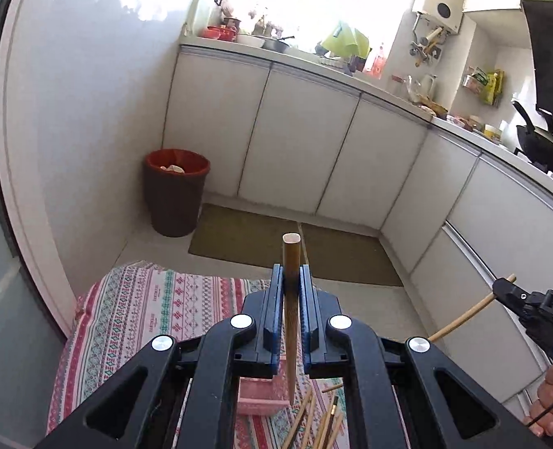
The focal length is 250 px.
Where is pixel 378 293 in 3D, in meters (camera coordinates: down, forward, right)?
(0.315, 1.037, 0.449)

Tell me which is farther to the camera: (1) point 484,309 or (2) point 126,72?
(1) point 484,309

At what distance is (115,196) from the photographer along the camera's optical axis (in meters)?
0.714

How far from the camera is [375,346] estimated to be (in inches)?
2.68

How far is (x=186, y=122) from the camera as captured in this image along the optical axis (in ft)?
3.247

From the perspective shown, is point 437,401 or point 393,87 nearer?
point 437,401

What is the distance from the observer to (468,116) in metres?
1.163

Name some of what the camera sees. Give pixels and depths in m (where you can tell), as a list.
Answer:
- pink basket (258, 397)
- white cabinets (293, 136): 1.050 m
- patterned tablecloth (137, 312): 0.415 m

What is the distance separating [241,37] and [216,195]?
2.616ft

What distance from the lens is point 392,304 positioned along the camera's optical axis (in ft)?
3.269

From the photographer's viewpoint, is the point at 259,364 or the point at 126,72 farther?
the point at 126,72

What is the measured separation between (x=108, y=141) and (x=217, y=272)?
59.1cm

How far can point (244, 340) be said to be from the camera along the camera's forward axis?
3.05 inches

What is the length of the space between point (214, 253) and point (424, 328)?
944 millimetres

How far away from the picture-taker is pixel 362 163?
3.711ft

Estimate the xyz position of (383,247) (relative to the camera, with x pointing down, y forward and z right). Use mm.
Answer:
(136, 1353, 606)

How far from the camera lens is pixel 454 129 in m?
0.826

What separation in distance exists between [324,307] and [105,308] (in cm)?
48.1
